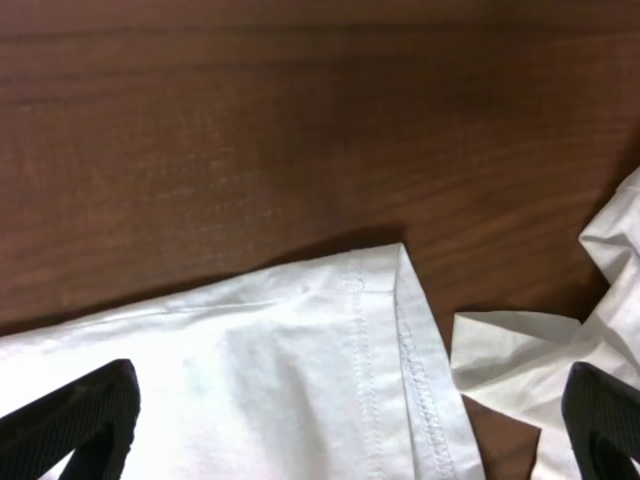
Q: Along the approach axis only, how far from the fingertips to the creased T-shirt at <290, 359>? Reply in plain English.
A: The remaining forward travel before the fingers are even with the creased T-shirt at <290, 359> is 8 centimeters.
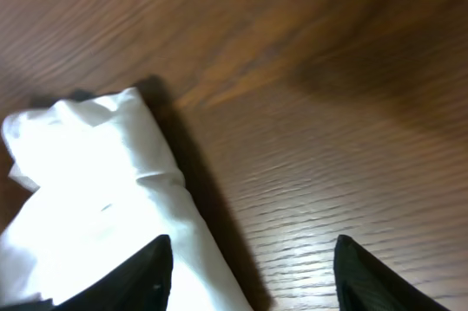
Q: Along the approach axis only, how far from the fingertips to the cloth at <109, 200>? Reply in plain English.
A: The remaining forward travel before the fingers are even with the cloth at <109, 200> is 11 centimeters.
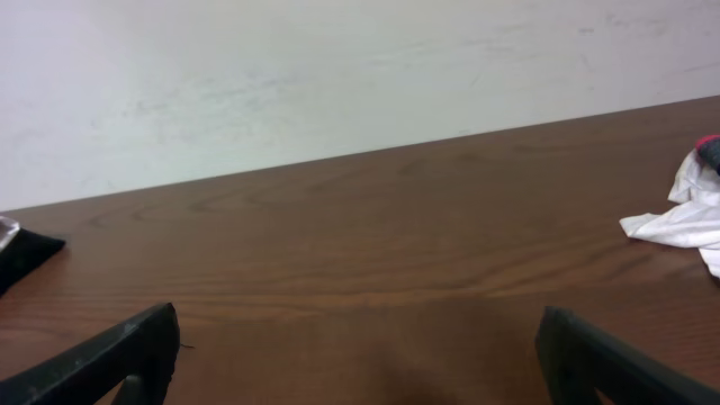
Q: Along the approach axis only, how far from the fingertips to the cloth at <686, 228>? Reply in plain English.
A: The remaining forward travel before the fingers are even with the cloth at <686, 228> is 20 centimeters.
